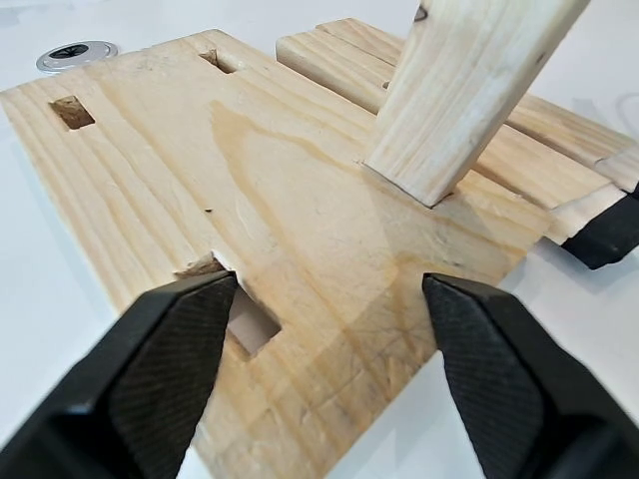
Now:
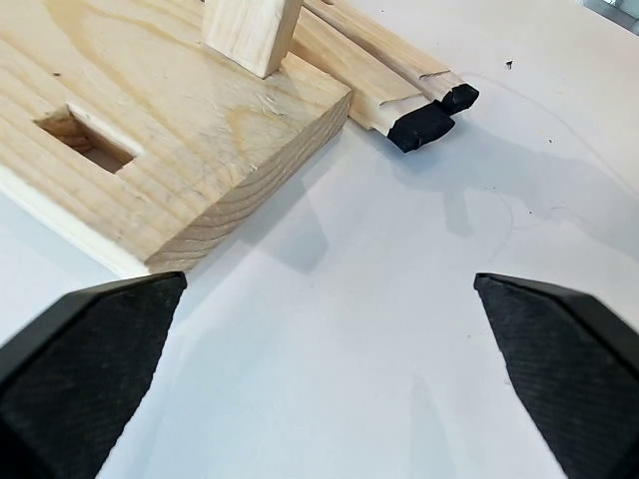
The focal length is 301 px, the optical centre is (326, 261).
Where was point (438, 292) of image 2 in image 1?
out of view
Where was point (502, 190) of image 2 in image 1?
out of view
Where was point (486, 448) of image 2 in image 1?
out of view
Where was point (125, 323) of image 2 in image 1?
on the gripper
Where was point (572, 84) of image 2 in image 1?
out of view
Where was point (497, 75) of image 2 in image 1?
out of view
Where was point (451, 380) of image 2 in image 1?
out of view
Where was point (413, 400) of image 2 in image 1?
out of view
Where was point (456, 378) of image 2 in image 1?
out of view
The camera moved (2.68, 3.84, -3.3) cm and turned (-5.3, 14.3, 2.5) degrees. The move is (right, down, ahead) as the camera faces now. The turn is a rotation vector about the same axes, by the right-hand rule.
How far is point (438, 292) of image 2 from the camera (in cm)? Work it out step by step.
In image 1: out of view, so can't triangulate
Depth ≈ 14.7 cm
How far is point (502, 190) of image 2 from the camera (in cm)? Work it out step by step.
In image 1: out of view, so can't triangulate
Depth ≈ 19.7 cm
